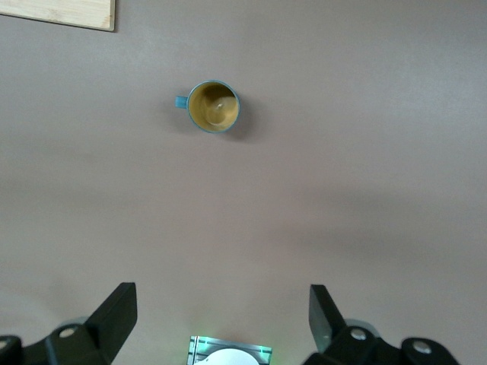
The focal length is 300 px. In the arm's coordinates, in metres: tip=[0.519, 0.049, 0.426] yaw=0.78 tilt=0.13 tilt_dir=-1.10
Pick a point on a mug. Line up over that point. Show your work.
Mug: at (211, 103)
Going straight down, the gripper lands at: (246, 162)
Error right in the image ≈ -0.064 m
Error up in the image ≈ 0.114 m
Image right, in the arm's axes = (cos(yaw), sin(yaw)) = (cos(0.78), sin(0.78)) = (0.711, 0.703)
Image up, in the arm's axes = (-sin(yaw), cos(yaw)) = (-0.703, 0.711)
Move = error right × image right + error up × image up = -0.064 × (0.711, 0.703) + 0.114 × (-0.703, 0.711) = (-0.126, 0.036) m
Target = tip + move = (0.519, 0.049) + (-0.126, 0.036) = (0.393, 0.085) m
Length of the move = √((-0.126)² + 0.036²) = 0.131 m
Lined up before moving (within 0.02 m)? 0.131 ≥ 0.02, so no
